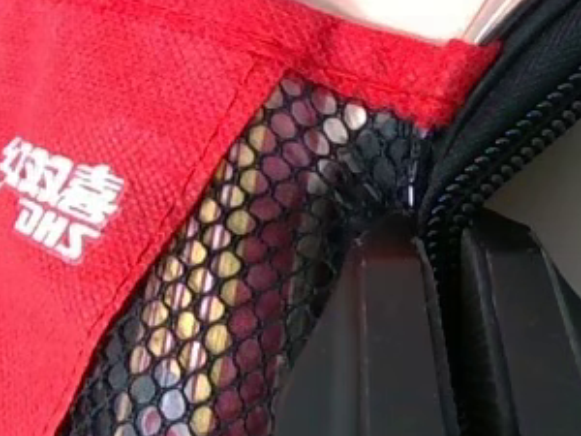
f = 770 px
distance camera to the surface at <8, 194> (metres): 0.131
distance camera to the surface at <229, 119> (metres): 0.104
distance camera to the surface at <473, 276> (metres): 0.076
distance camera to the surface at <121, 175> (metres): 0.113
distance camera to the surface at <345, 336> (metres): 0.072
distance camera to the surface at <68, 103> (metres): 0.122
